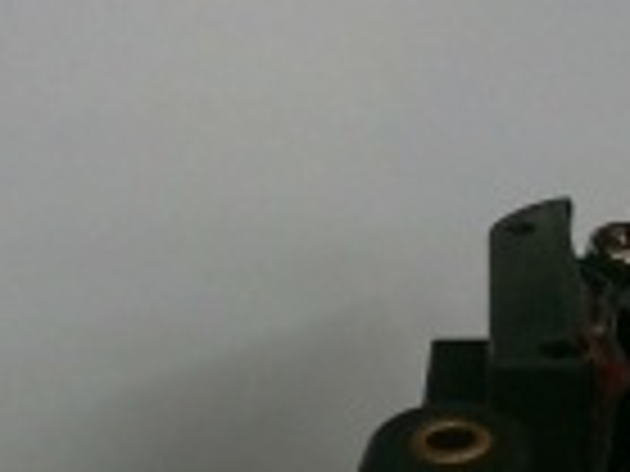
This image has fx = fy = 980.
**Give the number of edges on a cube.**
12 edges

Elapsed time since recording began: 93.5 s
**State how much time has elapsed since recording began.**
93.5 seconds have elapsed since recording began.

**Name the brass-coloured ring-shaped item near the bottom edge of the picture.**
a metal insert or eyelet

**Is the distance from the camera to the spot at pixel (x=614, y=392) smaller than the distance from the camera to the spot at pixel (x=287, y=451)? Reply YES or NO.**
YES

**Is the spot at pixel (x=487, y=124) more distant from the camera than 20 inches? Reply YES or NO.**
NO

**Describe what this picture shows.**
A dark mechanical part, probably the robot's own gripper, sits at the lower right in front of a plain, pale grey surface with a soft shadow on it.

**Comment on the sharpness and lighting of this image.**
The image is blurry and low in resolution, with dim, soft lighting.

